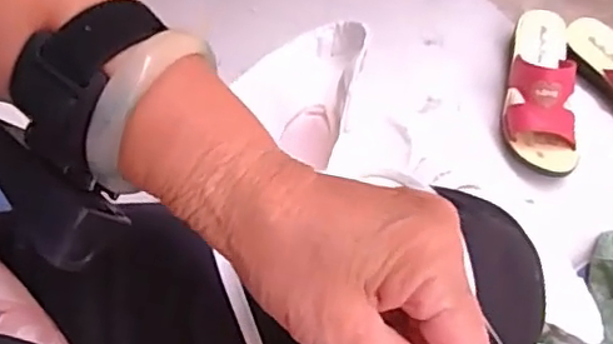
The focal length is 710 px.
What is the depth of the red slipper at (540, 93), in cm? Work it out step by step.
Edges: (535, 9), (540, 173)
Real size across the line of sight ≈ 20.3 cm
Size in pixels = √((540 - 535)² + (173 - 9)²) = 164 px
Distance = focal length × real size / size in pixels = 710 × 20.3 / 164 = 87.9 cm
